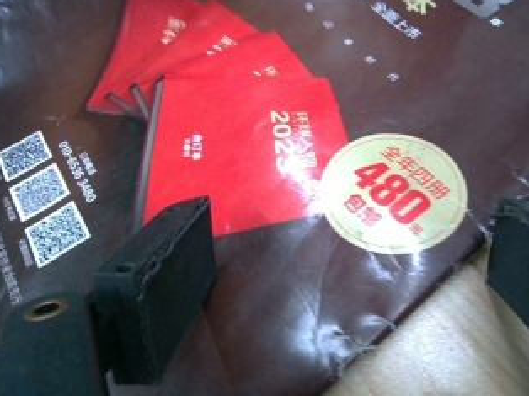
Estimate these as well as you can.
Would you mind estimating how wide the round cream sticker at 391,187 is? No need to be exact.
4 centimetres
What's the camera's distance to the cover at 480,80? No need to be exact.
13 centimetres
